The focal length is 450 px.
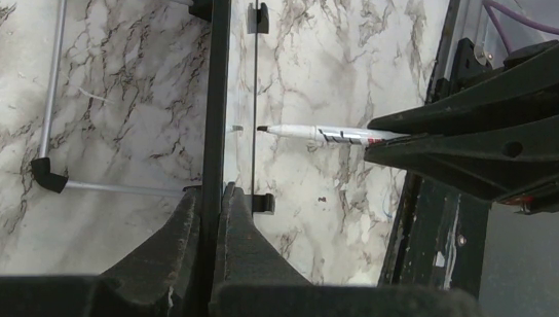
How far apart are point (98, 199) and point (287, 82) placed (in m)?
0.20

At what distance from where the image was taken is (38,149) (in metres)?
0.26

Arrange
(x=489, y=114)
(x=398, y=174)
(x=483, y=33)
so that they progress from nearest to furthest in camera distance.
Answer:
1. (x=489, y=114)
2. (x=398, y=174)
3. (x=483, y=33)

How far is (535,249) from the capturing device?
2.070 feet

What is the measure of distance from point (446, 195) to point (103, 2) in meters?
0.41

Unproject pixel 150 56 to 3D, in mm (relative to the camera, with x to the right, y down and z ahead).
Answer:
(-98, -77, 325)

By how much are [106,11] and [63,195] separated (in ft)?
0.45

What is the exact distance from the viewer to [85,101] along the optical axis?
287 mm

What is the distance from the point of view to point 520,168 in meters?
0.23

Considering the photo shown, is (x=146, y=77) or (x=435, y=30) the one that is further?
(x=435, y=30)

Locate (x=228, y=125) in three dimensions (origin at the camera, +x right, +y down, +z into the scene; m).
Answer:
(-0.016, -0.010, 0.137)

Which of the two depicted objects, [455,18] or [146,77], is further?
[455,18]

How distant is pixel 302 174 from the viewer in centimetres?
39.8

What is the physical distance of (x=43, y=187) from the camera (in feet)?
0.84

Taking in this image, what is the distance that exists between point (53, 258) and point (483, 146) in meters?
0.25

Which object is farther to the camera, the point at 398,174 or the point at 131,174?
the point at 398,174

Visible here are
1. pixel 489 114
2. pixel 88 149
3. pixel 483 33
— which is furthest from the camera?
pixel 483 33

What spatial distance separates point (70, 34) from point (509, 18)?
2.275ft

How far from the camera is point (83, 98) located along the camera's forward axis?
286mm

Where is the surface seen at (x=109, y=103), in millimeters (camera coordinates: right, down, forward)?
(-119, -38, 298)

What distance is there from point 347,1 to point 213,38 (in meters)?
0.40

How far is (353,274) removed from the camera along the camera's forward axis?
0.41m

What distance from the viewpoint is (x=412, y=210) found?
483 millimetres
